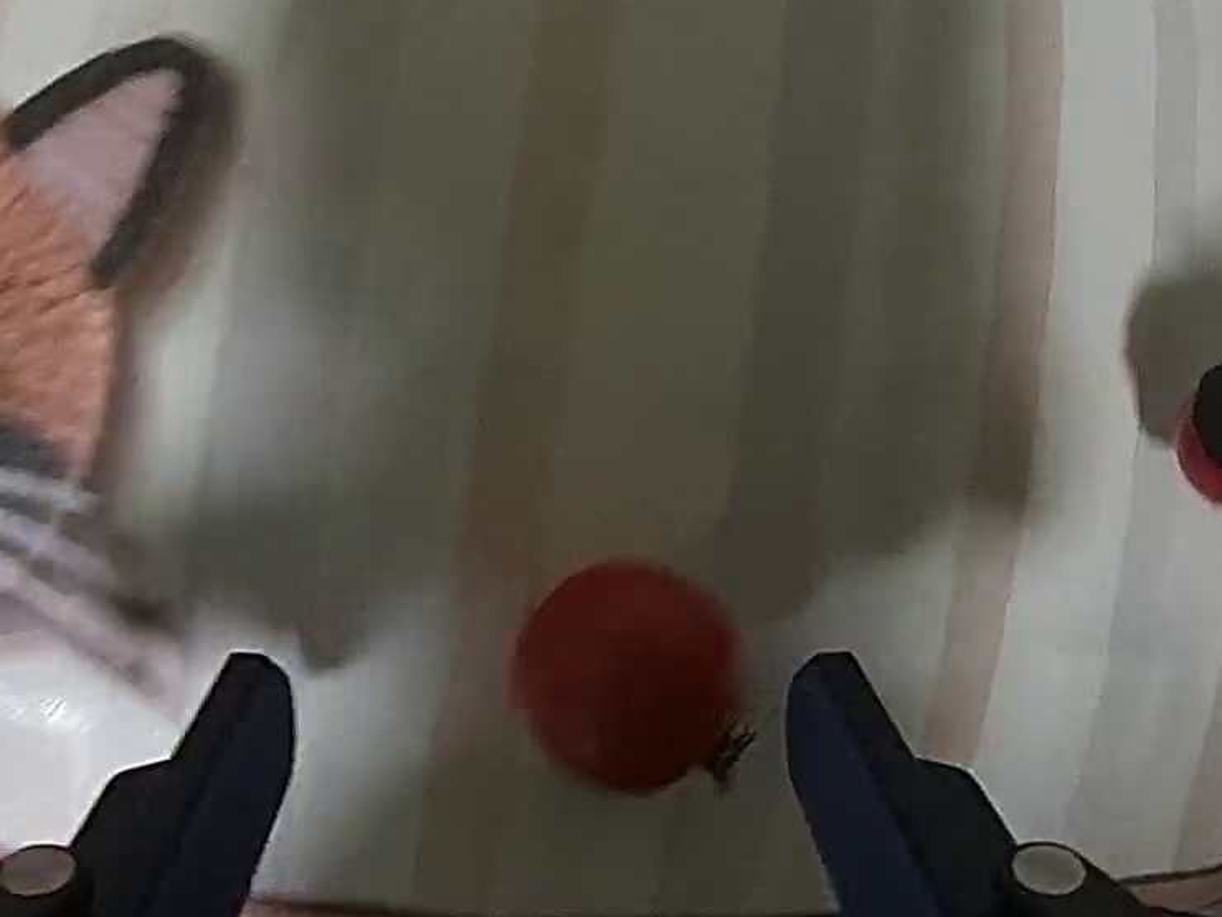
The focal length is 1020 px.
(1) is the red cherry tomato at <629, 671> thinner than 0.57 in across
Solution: No.
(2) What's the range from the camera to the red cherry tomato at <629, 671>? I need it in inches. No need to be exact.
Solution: Roughly 5 in.
